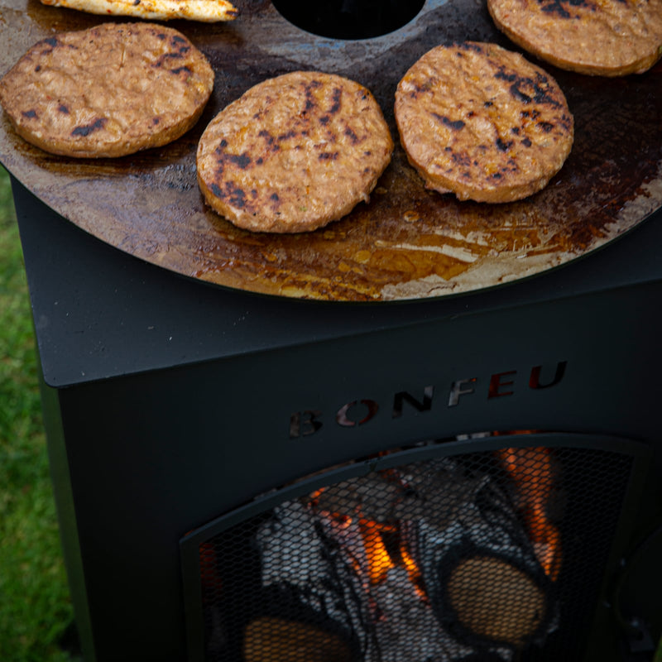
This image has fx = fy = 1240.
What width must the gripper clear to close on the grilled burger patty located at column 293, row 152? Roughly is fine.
103 millimetres
